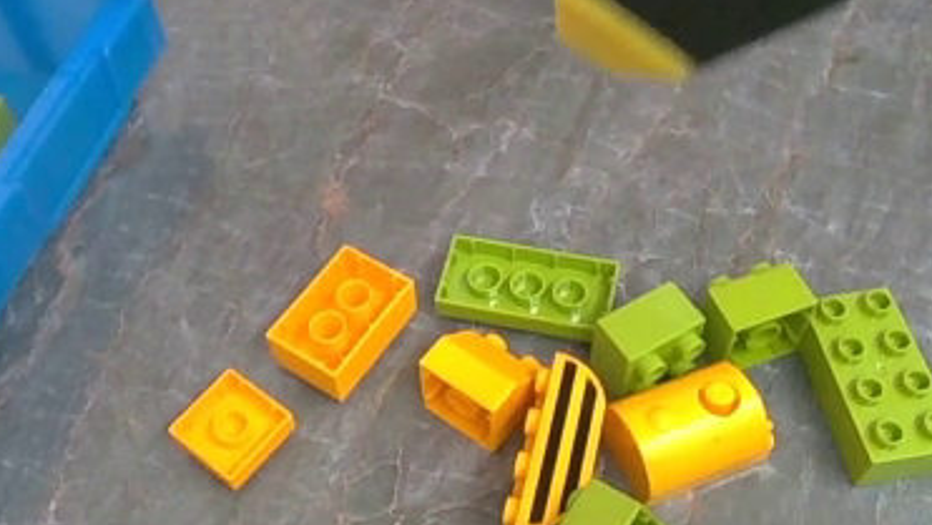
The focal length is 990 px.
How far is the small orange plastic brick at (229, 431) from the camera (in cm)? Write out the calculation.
True span ≈ 3.2 cm
Edges: (202, 461), (265, 393)
Span in the image = √((265 - 202)² + (461 - 393)²) = 93 px
Distance from the camera = focal length × true span / span in the image = 990 × 3.2 / 93 = 34.1 cm
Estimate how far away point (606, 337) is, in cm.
33.4
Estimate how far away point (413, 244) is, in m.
0.398
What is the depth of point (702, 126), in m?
0.420
